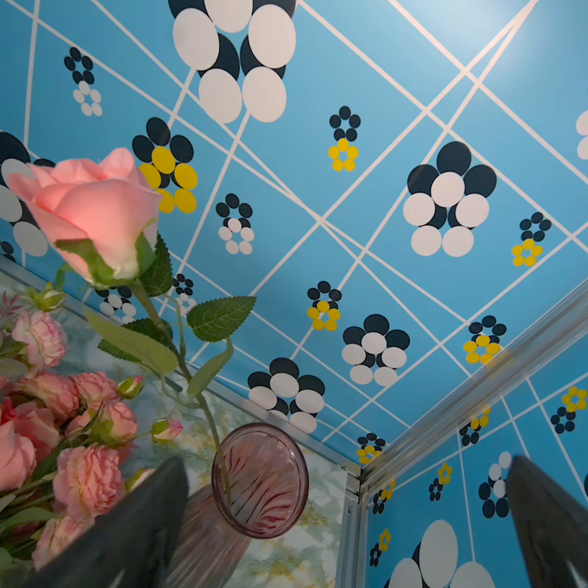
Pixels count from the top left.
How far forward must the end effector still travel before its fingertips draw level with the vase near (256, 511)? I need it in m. 0.115m.
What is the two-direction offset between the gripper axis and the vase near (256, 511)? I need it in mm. 74mm left; 209mm down.
